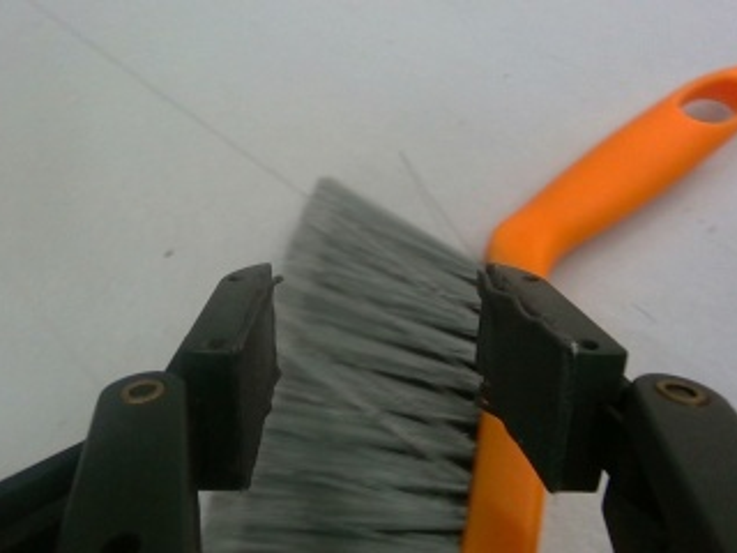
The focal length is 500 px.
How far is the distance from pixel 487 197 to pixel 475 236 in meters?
0.016

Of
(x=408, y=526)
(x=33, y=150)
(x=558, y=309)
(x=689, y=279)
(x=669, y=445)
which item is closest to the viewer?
(x=669, y=445)

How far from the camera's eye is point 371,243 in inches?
6.65

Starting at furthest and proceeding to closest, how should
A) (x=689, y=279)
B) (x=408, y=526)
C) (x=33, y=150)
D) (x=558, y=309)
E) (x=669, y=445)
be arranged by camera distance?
1. (x=33, y=150)
2. (x=689, y=279)
3. (x=408, y=526)
4. (x=558, y=309)
5. (x=669, y=445)

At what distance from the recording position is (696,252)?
0.533 feet

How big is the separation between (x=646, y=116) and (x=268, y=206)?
133 mm

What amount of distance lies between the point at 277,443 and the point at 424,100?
0.138 m

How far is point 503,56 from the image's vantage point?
204mm

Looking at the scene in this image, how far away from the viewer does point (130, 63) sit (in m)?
0.216

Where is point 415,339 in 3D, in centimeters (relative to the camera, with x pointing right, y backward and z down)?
(1.4, -15.0, 1.9)

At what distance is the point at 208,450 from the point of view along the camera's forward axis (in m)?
0.069

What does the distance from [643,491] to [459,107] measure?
0.159m

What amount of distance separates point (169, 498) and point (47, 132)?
0.682ft

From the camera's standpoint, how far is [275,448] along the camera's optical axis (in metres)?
0.130

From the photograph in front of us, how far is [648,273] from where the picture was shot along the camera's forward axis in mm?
160

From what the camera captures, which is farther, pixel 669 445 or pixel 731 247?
pixel 731 247

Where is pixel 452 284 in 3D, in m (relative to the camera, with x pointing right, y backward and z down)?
(0.026, -0.162, 0.003)

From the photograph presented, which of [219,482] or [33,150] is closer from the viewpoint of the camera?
[219,482]

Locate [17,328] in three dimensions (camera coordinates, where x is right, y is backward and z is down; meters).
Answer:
(-0.119, -0.161, 0.018)

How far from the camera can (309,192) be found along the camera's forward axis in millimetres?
179

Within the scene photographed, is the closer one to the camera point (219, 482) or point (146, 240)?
point (219, 482)

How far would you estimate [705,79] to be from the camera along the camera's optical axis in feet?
0.601

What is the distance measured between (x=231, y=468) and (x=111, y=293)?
4.72 inches
